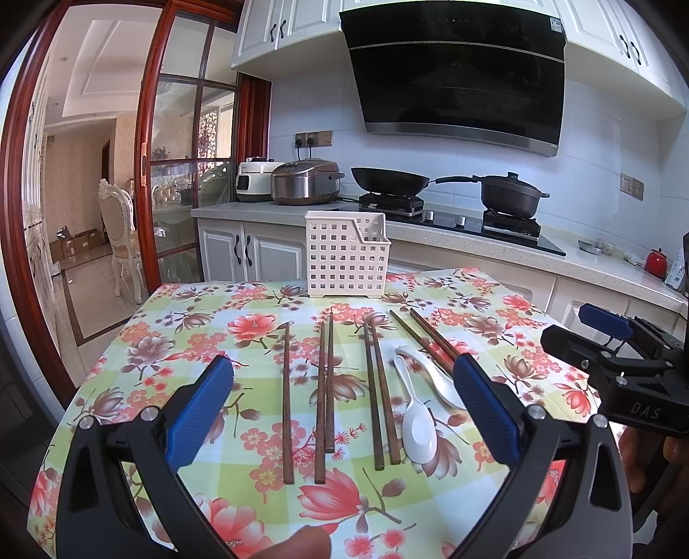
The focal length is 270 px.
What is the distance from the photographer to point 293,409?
0.240 metres

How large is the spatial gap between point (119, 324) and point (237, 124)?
67.61 inches

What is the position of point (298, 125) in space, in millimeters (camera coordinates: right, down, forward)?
(-271, -946, 1376)

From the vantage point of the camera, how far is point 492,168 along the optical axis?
0.990m

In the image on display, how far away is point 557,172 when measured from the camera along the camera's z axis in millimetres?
832

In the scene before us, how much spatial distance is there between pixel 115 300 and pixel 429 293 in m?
2.702

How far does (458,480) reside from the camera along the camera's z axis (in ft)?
0.524

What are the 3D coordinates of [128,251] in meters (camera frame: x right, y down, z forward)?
(-1.802, -0.267, 1.669)

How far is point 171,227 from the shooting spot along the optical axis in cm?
121.0

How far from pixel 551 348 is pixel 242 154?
1.774m

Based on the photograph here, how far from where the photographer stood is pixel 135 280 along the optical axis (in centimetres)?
175.5

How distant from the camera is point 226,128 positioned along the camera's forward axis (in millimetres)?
1348

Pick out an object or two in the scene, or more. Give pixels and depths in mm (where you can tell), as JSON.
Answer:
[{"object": "flowered tablecloth", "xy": [215, 327], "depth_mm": 365}, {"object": "black pot", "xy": [510, 198], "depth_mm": 703}, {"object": "wok", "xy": [390, 181], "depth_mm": 863}, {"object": "white perforated utensil basket", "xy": [347, 260], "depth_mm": 454}, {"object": "kitchen counter", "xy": [474, 241], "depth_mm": 615}, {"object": "glass sliding door", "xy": [181, 172]}]

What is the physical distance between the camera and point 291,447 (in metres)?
0.197

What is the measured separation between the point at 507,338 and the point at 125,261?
8.403 feet

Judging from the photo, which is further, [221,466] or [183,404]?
[221,466]

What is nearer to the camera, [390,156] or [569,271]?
[569,271]

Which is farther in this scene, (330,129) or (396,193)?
(330,129)
